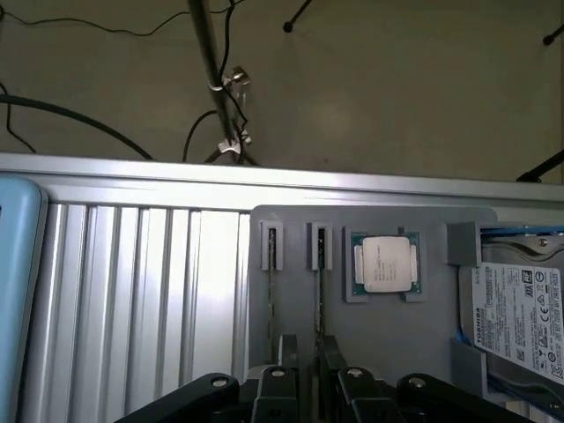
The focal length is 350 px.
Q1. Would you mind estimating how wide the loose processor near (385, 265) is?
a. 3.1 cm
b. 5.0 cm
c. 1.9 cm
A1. b

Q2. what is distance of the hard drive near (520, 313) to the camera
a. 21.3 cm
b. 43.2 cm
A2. a

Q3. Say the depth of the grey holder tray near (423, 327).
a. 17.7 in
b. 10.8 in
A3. b

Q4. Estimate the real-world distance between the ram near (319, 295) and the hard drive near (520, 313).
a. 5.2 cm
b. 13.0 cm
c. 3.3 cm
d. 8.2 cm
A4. b

